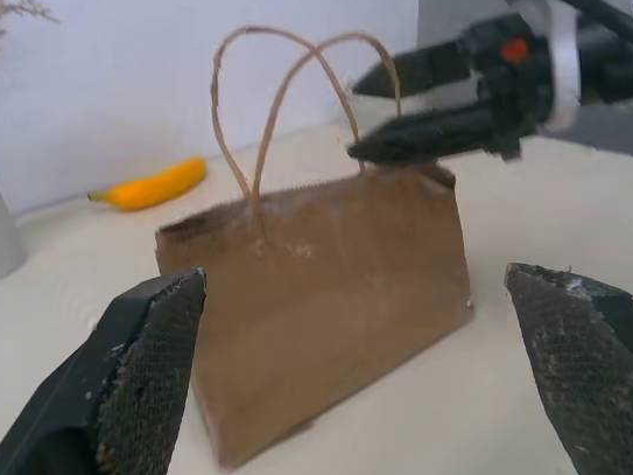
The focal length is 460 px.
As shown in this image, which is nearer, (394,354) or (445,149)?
(445,149)

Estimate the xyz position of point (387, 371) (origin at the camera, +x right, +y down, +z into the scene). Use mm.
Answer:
(47, 89, 304)

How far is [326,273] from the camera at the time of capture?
0.278 meters

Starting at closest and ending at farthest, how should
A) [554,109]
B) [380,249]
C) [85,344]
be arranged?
[85,344] → [554,109] → [380,249]

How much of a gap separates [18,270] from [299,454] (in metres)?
0.390

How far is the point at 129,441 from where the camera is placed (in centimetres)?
6.5

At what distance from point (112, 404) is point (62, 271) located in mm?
476

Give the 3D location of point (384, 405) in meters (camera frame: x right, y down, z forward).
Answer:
(0.042, 0.104, 0.284)

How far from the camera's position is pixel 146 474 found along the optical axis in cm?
6.9

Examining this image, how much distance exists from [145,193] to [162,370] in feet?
1.806

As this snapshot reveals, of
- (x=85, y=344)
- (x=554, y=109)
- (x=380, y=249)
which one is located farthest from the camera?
(x=380, y=249)

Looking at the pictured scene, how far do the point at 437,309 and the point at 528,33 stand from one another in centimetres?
18.1

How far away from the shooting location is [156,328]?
0.075 metres

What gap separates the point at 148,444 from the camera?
0.230ft

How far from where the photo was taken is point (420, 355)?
319 mm

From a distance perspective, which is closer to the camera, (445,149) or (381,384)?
(445,149)

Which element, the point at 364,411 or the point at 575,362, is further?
the point at 364,411

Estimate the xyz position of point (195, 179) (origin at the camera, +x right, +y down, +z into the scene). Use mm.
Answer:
(-173, -83, 655)

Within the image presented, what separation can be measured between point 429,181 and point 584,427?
0.240 m

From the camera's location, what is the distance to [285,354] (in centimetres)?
26.3

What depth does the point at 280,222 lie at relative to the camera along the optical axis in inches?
10.52

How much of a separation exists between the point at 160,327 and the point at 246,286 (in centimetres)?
17.9

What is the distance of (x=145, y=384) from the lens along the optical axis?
0.070 m
